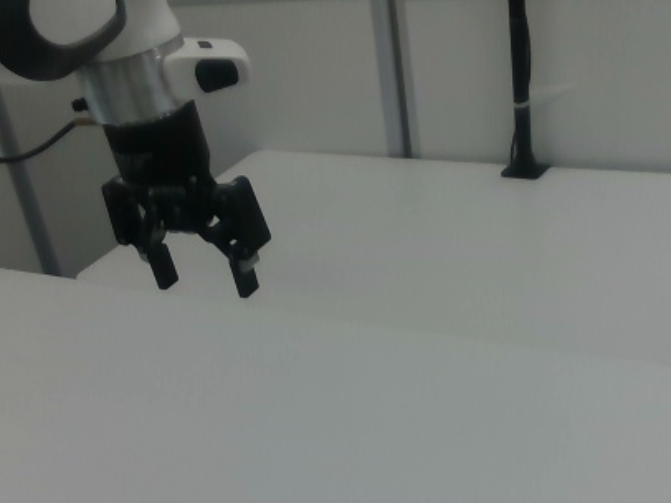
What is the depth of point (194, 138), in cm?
80.0
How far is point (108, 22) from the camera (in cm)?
69.0
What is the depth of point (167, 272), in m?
0.91
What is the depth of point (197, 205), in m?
0.82
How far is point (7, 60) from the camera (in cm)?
65.6
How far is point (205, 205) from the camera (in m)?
0.82
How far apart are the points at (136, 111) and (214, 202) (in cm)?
10.4
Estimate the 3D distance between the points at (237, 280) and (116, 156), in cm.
13.9
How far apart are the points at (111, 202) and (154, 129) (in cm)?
11.6
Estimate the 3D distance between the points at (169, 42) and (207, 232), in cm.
15.2
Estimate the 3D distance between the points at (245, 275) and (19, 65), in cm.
25.5
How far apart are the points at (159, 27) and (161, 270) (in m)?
0.23
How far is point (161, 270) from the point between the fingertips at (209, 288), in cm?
4.8
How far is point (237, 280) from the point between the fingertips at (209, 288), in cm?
5.0
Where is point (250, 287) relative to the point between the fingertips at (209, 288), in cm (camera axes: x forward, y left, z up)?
-3.7, -4.1, -0.2
